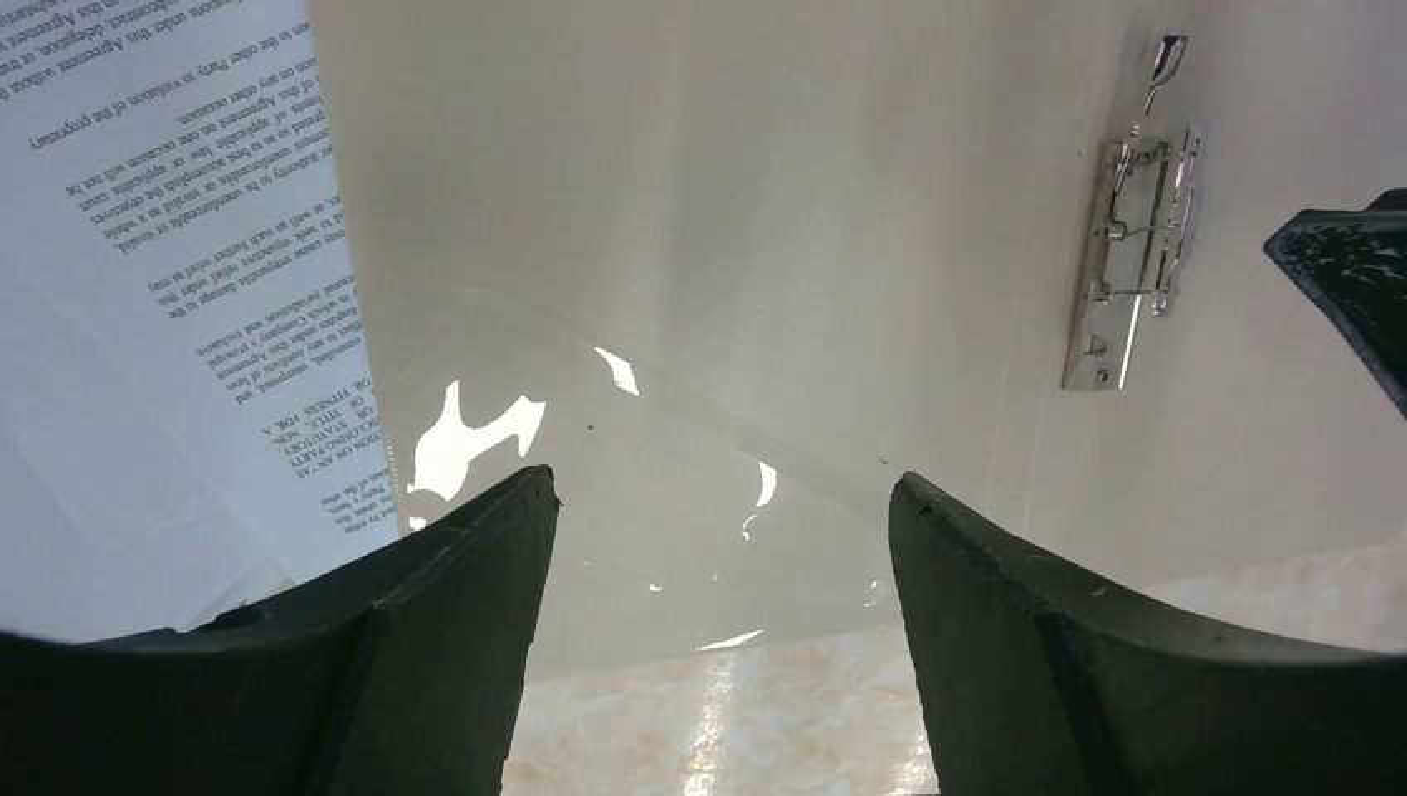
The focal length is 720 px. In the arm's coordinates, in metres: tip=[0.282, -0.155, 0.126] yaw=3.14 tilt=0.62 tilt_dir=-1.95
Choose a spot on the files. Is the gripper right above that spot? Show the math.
Files: pixel (151, 218)
Spot straight below the gripper: (638, 363)
Offset right in the image: about -0.138 m
Offset up in the image: about 0.052 m
Image right, in the arm's axes = (cos(yaw), sin(yaw)) = (cos(3.14), sin(3.14)) = (-1.000, 0.002)
Image up, in the arm's axes = (-sin(yaw), cos(yaw)) = (-0.002, -1.000)
Move = offset right * image right + offset up * image up = -0.138 * (-1.000, 0.002) + 0.052 * (-0.002, -1.000) = (0.138, -0.052) m
Target = tip + move = (0.282, -0.155) + (0.138, -0.052) = (0.420, -0.207) m
Length of the move = sqrt(0.138^2 + (-0.052)^2) = 0.147 m
Lined up (within 0.02 m)? 0.147 >= 0.02, so no
